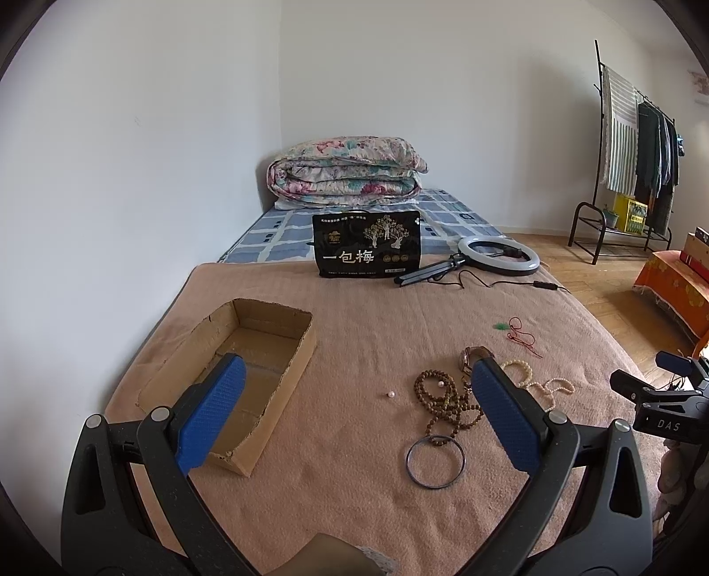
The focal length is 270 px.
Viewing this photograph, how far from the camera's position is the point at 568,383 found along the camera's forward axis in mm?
316

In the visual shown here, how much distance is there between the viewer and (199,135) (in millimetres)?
623

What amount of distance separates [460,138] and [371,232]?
4.615ft

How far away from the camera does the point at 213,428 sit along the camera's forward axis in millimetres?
77

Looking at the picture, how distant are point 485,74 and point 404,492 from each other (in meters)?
2.103

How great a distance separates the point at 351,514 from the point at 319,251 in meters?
0.512

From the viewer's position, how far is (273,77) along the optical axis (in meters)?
1.210

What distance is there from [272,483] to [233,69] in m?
1.218

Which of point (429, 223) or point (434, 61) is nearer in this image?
point (429, 223)

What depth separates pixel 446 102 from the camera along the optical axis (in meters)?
1.418

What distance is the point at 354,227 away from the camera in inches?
23.21

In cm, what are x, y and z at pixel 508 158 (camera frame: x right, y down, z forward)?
(108.4, -85.5, 157.7)

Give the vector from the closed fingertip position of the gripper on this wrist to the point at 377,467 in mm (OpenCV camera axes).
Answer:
(25, 177, 125)

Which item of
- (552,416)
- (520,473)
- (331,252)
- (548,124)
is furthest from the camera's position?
(548,124)

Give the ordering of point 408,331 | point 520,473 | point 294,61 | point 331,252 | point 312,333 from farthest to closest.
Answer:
1. point 294,61
2. point 331,252
3. point 408,331
4. point 312,333
5. point 520,473

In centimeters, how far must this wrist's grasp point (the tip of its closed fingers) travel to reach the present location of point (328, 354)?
30.8

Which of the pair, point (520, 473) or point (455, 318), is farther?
point (455, 318)

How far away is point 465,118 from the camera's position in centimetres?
146.4

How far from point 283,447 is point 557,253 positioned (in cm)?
200.4

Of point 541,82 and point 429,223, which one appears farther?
point 541,82

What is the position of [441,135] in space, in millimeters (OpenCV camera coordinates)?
(549, -922, 1524)

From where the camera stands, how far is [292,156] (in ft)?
3.623

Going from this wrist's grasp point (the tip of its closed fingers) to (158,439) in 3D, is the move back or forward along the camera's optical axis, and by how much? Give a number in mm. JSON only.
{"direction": "back", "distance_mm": 78}

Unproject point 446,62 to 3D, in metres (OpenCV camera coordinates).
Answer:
(0.587, -1.399, 1.280)

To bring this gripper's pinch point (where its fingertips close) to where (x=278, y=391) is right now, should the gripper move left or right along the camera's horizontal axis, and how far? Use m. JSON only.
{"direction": "left", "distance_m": 0.090}

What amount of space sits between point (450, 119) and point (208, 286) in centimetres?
167.4

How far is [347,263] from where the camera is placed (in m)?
0.616
